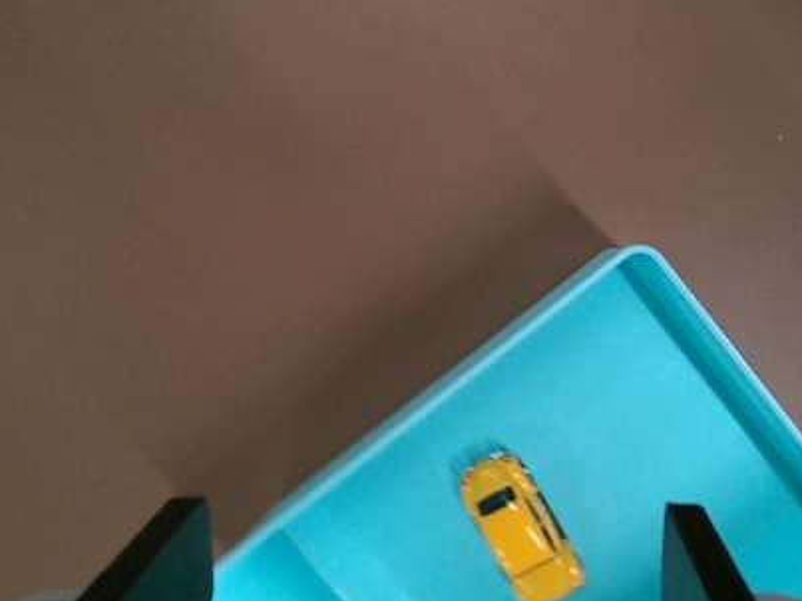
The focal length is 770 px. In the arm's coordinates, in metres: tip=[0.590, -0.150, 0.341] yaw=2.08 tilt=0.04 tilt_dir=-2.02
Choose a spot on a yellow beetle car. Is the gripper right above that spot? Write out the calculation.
Yellow beetle car: pixel (532, 546)
Spot straight below the gripper: (486, 287)
Gap right in the image ≈ 0.028 m
Gap up in the image ≈ -0.161 m
Image right, in the arm's axes = (cos(yaw), sin(yaw)) = (cos(2.08), sin(2.08)) = (-0.487, 0.873)
Image up, in the arm's axes = (-sin(yaw), cos(yaw)) = (-0.873, -0.487)
Move = gap right · image right + gap up · image up = 0.028 · (-0.487, 0.873) + (-0.161) · (-0.873, -0.487) = (0.127, 0.103) m
New position = tip + move = (0.590, -0.150) + (0.127, 0.103) = (0.717, -0.047) m
Distance to move = √(0.127² + 0.103²) = 0.164 m
Lined up (within 0.02 m)? 0.164 ≥ 0.02, so no
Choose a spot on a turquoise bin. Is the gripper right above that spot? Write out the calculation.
Turquoise bin: pixel (367, 600)
Spot straight below the gripper: (486, 287)
Gap right in the image ≈ -0.085 m
Gap up in the image ≈ -0.218 m
Image right, in the arm's axes = (cos(yaw), sin(yaw)) = (cos(2.08), sin(2.08)) = (-0.487, 0.873)
Image up, in the arm's axes = (-sin(yaw), cos(yaw)) = (-0.873, -0.487)
Move = gap right · image right + gap up · image up = -0.085 · (-0.487, 0.873) + (-0.218) · (-0.873, -0.487) = (0.232, 0.032) m
New position = tip + move = (0.590, -0.150) + (0.232, 0.032) = (0.822, -0.118) m
Distance to move = √(0.232² + 0.032²) = 0.234 m
Lined up (within 0.02 m)? 0.234 ≥ 0.02, so no
